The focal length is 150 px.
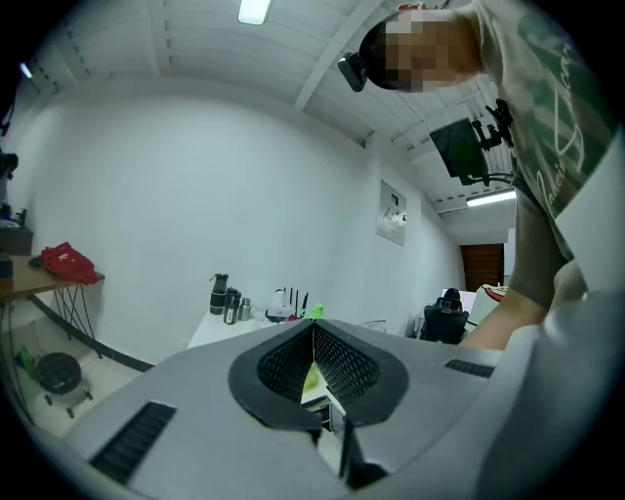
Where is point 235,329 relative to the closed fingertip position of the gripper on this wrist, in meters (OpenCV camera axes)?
(-0.410, 0.375, 0.568)

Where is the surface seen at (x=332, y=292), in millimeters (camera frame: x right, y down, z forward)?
(190, 398, 1312)

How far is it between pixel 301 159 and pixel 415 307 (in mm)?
2585

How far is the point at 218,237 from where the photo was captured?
36.74 inches

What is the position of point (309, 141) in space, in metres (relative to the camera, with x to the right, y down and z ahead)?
(-0.025, -1.054, 1.252)

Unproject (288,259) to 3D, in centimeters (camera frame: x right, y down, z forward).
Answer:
(-18.2, 8.1, 114.6)

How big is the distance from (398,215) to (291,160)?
1.214 meters

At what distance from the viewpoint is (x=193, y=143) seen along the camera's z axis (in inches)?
32.31

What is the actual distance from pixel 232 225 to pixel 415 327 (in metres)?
2.659

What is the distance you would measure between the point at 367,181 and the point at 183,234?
1.707 metres

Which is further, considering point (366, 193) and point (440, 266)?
point (440, 266)

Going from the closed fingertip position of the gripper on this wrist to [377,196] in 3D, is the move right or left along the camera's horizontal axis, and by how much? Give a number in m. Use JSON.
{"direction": "right", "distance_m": 0.618}

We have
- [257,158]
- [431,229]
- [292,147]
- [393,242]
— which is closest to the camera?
[257,158]

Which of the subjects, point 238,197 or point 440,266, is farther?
point 440,266

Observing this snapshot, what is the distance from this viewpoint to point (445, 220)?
8.717ft

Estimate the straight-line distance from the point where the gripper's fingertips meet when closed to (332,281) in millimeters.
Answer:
1240

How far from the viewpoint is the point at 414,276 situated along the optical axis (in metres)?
1.540

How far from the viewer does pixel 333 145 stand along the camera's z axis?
1373mm

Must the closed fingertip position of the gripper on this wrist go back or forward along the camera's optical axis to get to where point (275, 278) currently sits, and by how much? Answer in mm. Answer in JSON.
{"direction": "forward", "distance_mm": 990}

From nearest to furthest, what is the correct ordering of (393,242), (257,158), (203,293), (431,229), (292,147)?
(203,293) < (257,158) < (292,147) < (393,242) < (431,229)

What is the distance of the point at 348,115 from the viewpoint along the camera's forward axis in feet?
4.369

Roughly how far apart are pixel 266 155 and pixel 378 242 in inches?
48.51

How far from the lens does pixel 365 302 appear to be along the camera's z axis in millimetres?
1193

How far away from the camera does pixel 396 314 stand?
1392 millimetres

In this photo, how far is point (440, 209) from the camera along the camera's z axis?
7.903 feet

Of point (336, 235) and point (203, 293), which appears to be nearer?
point (203, 293)

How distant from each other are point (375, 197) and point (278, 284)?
116.3 cm
